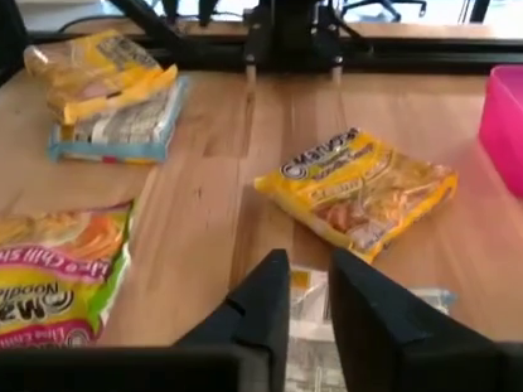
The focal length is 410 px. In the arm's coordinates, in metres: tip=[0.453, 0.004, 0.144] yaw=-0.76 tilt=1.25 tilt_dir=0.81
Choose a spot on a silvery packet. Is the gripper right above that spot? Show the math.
Silvery packet: pixel (304, 344)
Going straight down, the gripper lands: below the picture
Offset right in the picture ~ 0.006 m
Offset up in the picture ~ 0.046 m
Picture right, in the arm's axes = (cos(yaw), sin(yaw)) = (cos(-0.76), sin(-0.76)) = (0.725, -0.689)
Picture up, in the arm's axes = (-sin(yaw), cos(yaw)) = (0.689, 0.725)
Move = offset right * picture right + offset up * picture up = 0.006 * (0.725, -0.689) + 0.046 * (0.689, 0.725) = (0.036, 0.029) m
Goal = tip + move = (0.453, 0.004) + (0.036, 0.029) = (0.489, 0.033) m
Distance to move = sqrt(0.036**2 + 0.029**2) = 0.046 m
Lined up (within 0.02 m)? 0.046 >= 0.02, so no
